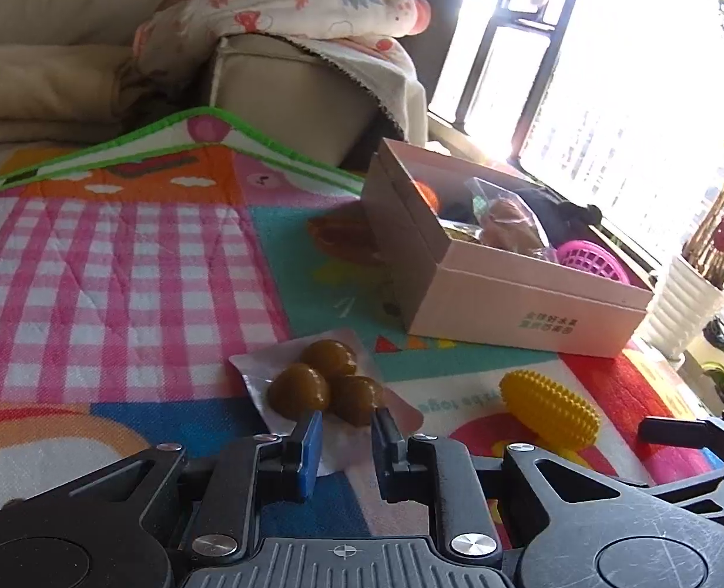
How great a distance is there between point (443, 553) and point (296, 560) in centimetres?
2.3

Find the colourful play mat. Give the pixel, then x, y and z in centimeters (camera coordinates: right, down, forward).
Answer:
(106,275), at (-15.3, -1.2, 23.2)

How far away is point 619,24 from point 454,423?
281.3cm

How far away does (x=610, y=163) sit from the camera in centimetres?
217.7

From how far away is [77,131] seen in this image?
0.513m

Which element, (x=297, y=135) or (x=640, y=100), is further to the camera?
(x=640, y=100)

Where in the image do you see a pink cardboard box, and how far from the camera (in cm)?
[518,299], 26.7 cm

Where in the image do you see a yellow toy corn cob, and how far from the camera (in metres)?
[547,407], 0.216 metres

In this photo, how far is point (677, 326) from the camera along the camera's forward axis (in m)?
1.365

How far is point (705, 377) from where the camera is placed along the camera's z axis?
50.86 inches

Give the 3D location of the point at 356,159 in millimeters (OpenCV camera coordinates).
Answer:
(-6, -166, 525)

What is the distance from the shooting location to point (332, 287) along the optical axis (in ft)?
0.952

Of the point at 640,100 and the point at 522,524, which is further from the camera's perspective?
the point at 640,100

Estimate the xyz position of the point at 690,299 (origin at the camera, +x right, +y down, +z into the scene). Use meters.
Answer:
(1.221, 0.006, 1.297)

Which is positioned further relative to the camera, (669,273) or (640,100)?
(640,100)

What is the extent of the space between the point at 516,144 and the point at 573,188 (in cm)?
53.9

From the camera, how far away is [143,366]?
0.191 m

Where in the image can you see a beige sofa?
(19, 35)

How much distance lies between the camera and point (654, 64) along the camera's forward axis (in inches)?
70.52

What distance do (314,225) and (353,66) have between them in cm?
21.2

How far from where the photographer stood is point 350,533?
0.510 ft
